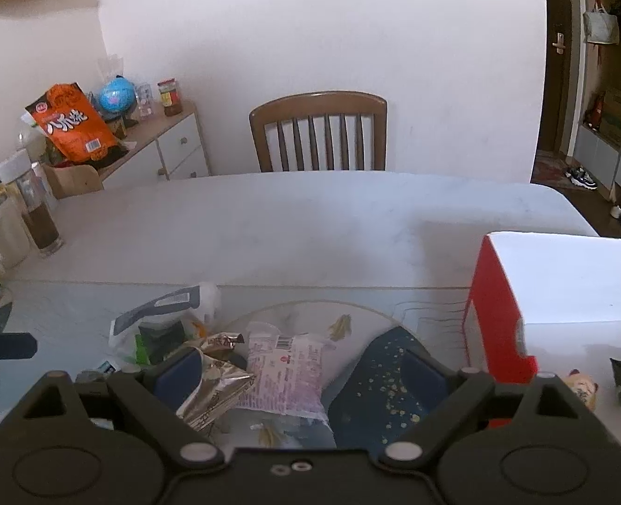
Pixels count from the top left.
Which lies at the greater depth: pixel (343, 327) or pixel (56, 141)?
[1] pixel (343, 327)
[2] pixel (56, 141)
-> 2
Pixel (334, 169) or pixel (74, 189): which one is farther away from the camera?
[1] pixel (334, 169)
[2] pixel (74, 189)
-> 1
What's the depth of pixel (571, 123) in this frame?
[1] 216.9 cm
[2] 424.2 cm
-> 1
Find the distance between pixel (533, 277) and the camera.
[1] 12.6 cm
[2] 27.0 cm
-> 2
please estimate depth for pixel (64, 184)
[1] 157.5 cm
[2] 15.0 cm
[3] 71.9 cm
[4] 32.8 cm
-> 3
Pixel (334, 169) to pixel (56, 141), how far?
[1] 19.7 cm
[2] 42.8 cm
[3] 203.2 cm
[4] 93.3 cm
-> 4
